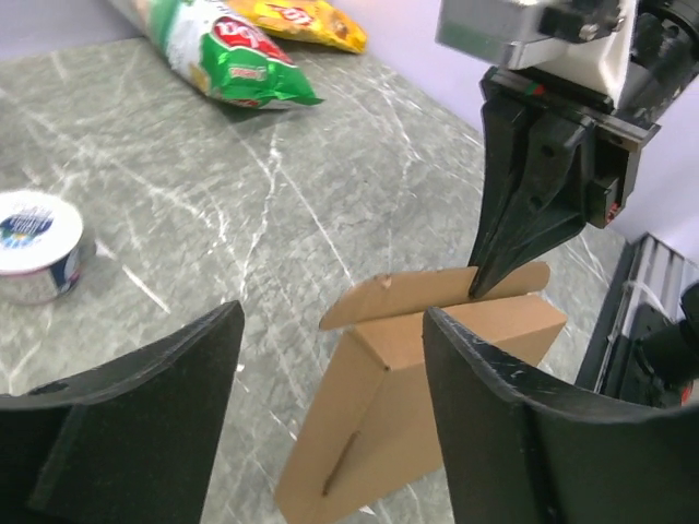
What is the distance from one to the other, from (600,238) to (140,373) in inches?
28.22

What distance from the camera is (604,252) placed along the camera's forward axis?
635 mm

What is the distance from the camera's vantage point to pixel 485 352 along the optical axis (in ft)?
0.331

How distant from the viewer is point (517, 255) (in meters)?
0.258

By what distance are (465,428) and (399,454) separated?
0.167 meters

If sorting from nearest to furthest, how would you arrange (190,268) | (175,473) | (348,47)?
(175,473)
(190,268)
(348,47)

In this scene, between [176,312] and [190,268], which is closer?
[176,312]

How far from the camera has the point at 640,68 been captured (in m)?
0.197

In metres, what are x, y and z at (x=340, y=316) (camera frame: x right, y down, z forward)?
(-0.004, 0.024, 0.198)

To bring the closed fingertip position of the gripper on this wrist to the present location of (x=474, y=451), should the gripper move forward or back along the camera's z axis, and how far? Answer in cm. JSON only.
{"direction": "back", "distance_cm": 6.1}

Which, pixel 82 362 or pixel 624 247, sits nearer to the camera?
pixel 82 362

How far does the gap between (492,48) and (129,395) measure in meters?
0.159

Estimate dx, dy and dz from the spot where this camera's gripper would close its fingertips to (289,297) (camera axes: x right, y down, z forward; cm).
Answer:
(-4.9, 1.3, 25.7)

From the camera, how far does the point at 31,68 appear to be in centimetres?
47.8

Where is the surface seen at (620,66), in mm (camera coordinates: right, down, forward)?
(112, -82, 174)

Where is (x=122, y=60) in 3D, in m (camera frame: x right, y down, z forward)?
(-0.287, -0.260, 0.539)

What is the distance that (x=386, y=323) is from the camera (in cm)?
21.1

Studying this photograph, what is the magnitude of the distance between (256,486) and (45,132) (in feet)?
1.316

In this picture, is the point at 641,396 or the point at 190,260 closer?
the point at 190,260

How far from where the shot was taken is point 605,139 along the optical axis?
18.6 cm

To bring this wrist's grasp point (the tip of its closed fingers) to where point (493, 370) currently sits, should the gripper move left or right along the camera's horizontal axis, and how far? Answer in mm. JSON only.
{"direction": "right", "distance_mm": 36}

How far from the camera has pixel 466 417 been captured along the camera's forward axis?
0.307ft

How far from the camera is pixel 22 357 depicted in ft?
0.990

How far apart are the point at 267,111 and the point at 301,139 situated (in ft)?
0.207

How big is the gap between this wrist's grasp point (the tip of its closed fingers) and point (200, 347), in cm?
5.1

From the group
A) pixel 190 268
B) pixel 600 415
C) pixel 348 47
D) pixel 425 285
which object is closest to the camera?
pixel 600 415

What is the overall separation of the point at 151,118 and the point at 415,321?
1.399ft
